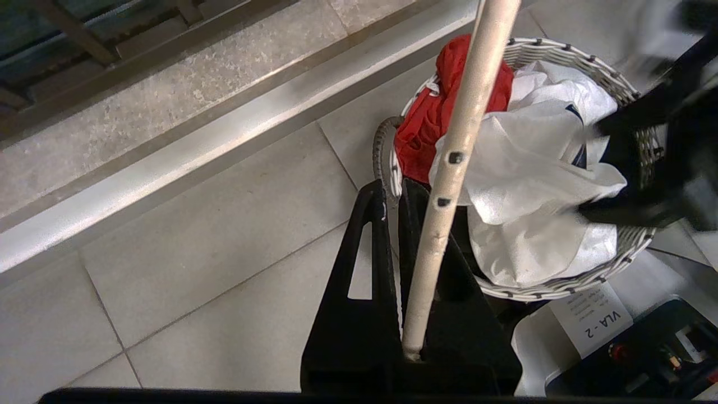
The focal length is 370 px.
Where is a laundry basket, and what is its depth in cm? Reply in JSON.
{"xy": [527, 49], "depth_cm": 52.1}
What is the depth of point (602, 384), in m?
0.545
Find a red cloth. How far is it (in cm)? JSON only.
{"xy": [422, 129], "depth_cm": 49.2}
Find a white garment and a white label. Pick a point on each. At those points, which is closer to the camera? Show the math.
White garment: pixel (537, 244), depth ≈ 41.9 cm
White label: pixel (592, 315), depth ≈ 54.8 cm
Depths: 41.9 < 54.8
Answer: white garment
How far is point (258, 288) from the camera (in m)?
0.792
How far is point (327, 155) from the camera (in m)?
0.832
